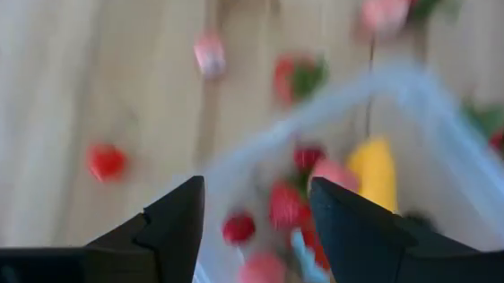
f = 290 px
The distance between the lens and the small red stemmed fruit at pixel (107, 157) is 22 centimetres.
